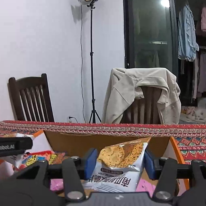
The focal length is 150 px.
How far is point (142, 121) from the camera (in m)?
1.143
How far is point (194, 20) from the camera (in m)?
2.029
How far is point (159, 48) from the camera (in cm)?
177.8
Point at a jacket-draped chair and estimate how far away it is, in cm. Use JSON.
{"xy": [141, 93], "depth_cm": 107.1}
